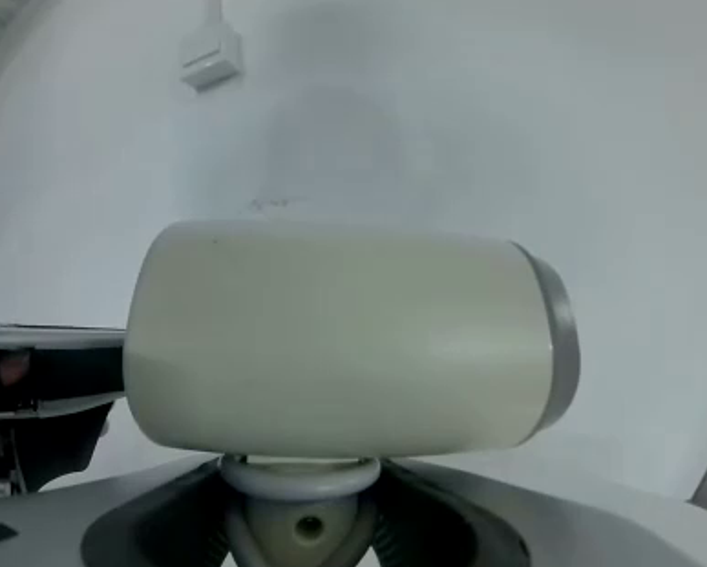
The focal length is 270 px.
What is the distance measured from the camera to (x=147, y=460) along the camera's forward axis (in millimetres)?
406

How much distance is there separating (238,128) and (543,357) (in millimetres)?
432

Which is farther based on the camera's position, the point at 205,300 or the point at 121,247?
the point at 121,247

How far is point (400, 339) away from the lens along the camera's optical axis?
61 millimetres

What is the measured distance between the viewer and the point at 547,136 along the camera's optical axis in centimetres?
29.7

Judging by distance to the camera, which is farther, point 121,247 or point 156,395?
point 121,247

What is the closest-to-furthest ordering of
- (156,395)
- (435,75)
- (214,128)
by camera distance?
(156,395)
(435,75)
(214,128)

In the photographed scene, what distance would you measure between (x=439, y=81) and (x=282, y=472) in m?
0.412

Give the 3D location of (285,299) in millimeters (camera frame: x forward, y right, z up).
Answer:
(60, -15, -3)

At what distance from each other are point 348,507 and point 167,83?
594 mm

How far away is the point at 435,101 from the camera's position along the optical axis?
0.314m

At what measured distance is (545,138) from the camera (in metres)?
0.298

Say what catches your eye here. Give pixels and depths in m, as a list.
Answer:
- barrel (340,335): 0.059 m

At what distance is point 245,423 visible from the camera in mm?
56

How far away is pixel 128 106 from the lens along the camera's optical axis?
1.226 feet

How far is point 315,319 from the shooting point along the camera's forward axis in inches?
2.34

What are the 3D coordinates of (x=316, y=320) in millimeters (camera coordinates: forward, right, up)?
(59, -8, -8)

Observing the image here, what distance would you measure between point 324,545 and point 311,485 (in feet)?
0.083
